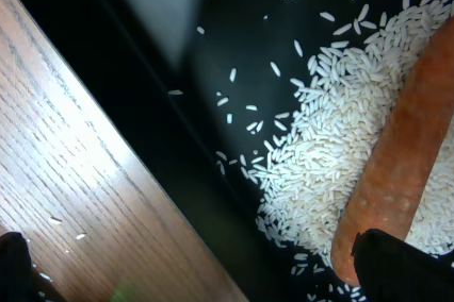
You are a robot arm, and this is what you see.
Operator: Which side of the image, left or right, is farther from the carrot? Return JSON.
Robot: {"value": "left"}
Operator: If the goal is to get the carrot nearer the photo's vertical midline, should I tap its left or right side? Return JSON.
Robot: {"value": "right"}
